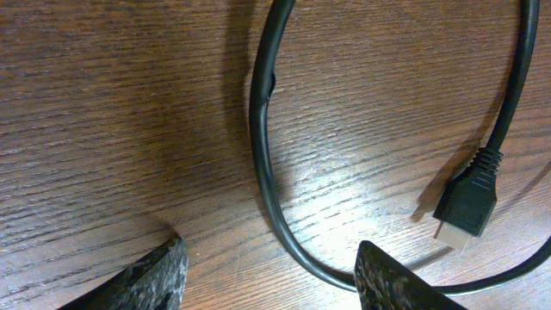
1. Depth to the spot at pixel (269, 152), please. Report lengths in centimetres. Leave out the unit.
9.9
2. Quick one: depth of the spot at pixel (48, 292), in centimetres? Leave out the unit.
8.6
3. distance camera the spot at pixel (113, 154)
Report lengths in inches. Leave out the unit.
3.2
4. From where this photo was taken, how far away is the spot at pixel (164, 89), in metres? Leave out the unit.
0.080
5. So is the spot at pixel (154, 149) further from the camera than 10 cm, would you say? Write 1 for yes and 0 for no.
0
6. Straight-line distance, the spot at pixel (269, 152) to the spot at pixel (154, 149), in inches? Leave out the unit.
1.5
